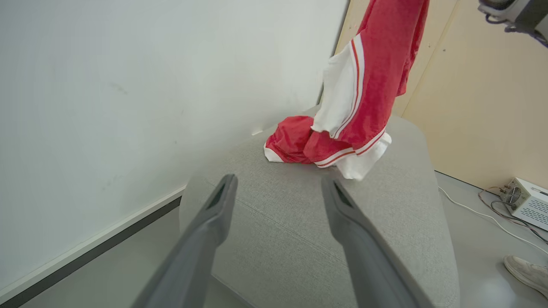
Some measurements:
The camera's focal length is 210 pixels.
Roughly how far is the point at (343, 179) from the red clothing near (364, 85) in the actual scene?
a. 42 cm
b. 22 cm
b.
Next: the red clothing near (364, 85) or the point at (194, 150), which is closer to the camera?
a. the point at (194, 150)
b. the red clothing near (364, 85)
b.
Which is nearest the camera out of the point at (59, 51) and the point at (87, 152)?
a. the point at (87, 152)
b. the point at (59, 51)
b.
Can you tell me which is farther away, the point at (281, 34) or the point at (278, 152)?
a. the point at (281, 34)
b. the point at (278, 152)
a.
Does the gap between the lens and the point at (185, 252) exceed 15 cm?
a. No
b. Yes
a.
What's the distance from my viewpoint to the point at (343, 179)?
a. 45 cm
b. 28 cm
a.
